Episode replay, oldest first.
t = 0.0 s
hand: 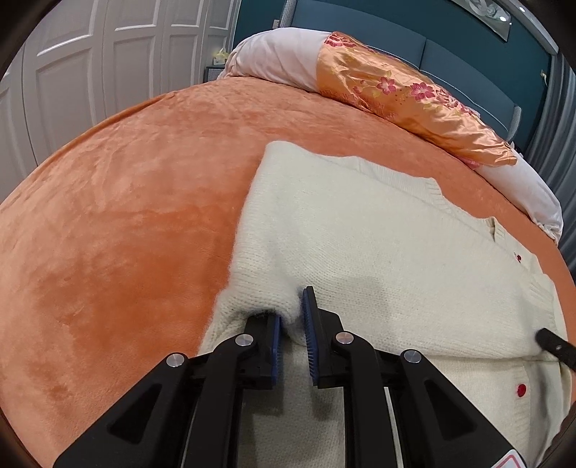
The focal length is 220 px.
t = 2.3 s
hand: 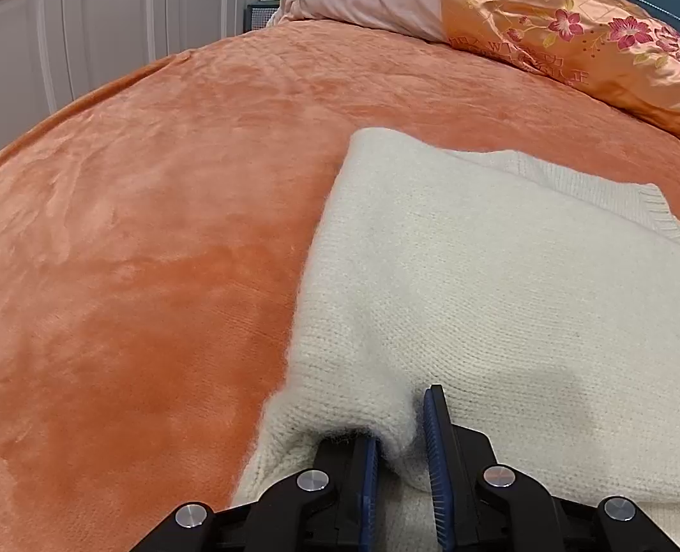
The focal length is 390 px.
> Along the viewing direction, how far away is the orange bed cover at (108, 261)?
0.153 meters
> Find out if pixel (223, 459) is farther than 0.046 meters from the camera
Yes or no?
yes
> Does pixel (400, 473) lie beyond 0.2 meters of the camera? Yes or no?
no
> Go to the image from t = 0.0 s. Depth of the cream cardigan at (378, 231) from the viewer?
0.148 meters
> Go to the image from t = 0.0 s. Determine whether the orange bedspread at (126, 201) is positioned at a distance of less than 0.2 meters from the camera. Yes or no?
yes
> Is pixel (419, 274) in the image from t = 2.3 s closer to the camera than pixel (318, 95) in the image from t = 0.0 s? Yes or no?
yes
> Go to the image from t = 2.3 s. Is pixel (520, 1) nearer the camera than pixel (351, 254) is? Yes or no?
no
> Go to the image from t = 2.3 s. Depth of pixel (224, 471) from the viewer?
0.096 meters
